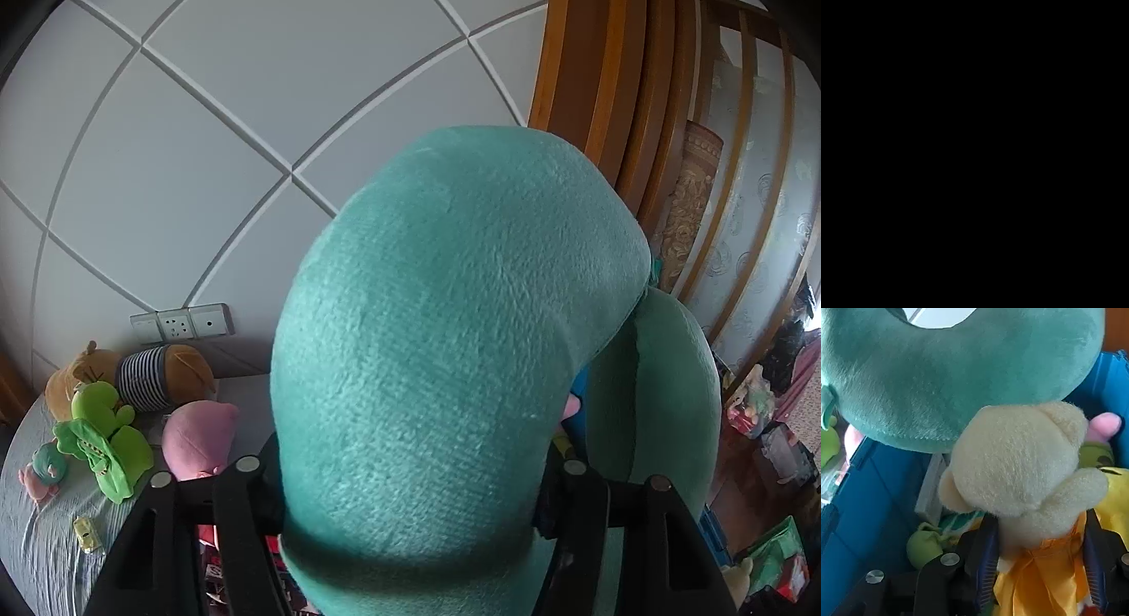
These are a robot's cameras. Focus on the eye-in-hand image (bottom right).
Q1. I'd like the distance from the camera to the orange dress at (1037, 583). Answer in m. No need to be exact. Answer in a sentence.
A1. Looking through the camera, the orange dress at (1037, 583) is about 0.10 m away.

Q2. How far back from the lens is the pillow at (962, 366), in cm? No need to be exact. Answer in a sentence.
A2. The camera is separated from the pillow at (962, 366) by 15 cm.

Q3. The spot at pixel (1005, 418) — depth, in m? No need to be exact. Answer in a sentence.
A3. The depth of the spot at pixel (1005, 418) is 0.09 m.

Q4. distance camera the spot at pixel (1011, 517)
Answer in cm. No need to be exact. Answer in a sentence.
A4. From the viewpoint of this photo, the spot at pixel (1011, 517) is 9 cm away.

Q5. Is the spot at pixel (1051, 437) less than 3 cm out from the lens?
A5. No.

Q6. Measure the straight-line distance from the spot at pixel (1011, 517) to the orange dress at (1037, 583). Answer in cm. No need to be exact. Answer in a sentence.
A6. The straight-line distance between the spot at pixel (1011, 517) and the orange dress at (1037, 583) is 4 cm.

